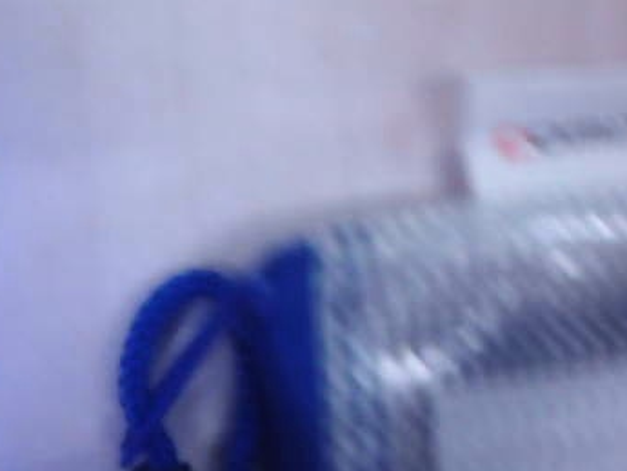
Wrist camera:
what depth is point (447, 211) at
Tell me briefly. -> The camera is 0.114 m from point (447, 211).
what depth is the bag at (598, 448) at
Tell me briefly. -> The camera is 0.116 m from the bag at (598, 448).
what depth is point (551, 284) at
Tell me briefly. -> The camera is 0.116 m from point (551, 284).
